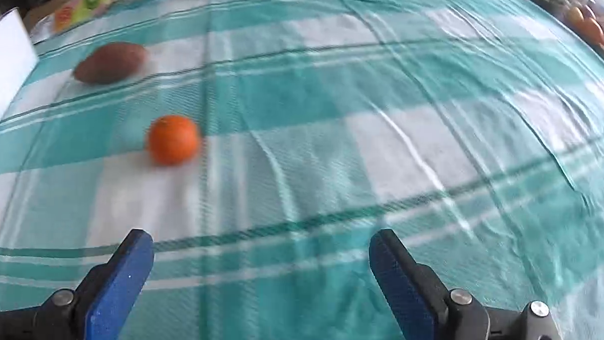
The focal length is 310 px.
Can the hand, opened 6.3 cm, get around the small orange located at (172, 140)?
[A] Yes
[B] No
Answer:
[A]
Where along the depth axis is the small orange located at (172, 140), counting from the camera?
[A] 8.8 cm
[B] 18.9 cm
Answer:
[B]
